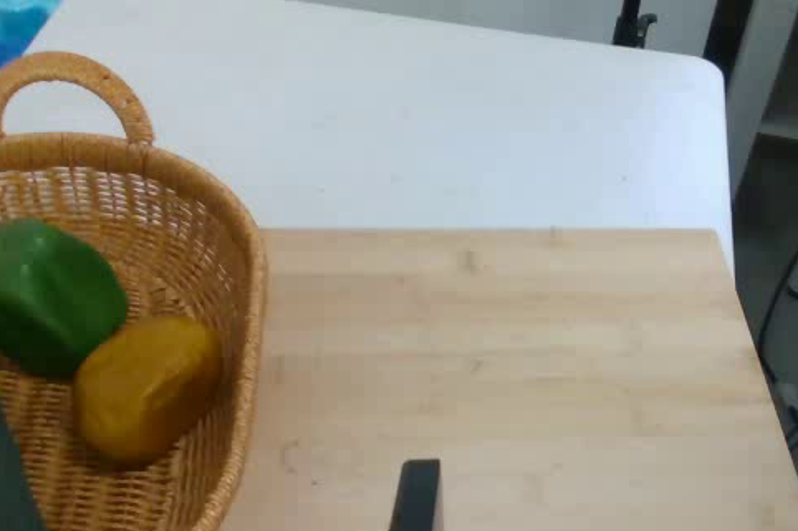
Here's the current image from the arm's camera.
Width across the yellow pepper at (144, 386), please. 8.8 cm
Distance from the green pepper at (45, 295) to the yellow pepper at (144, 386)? 7.8 cm
